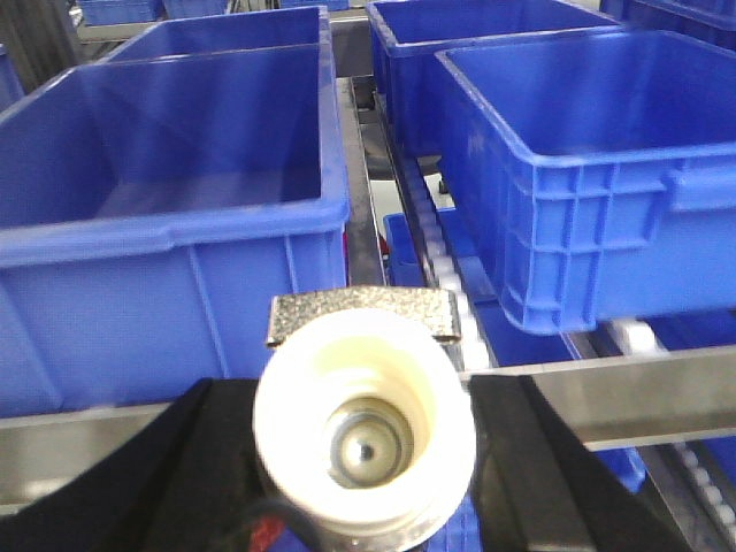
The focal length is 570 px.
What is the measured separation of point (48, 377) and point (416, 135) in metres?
0.562

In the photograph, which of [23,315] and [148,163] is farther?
[148,163]

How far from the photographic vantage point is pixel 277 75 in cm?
74.5

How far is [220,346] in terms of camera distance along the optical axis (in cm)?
41.3

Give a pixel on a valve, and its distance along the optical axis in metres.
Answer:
[366, 432], 0.106 metres

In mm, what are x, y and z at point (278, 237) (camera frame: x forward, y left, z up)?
(365, 49, 8)

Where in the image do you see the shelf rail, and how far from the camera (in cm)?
(645, 391), 49.4 cm

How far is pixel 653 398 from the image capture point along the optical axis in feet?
1.629

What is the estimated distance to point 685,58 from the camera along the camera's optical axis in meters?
0.688

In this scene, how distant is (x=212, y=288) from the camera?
386 millimetres

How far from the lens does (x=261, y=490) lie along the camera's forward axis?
96mm

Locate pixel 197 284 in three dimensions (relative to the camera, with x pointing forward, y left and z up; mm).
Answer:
(380, 105, -23)

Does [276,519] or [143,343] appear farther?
[143,343]

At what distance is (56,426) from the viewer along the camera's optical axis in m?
0.465

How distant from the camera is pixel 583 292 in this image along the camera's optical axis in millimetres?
468

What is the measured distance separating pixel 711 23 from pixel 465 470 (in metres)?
0.966

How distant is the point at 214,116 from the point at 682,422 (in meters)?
0.640

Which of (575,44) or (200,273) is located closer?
(200,273)

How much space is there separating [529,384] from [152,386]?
386 mm
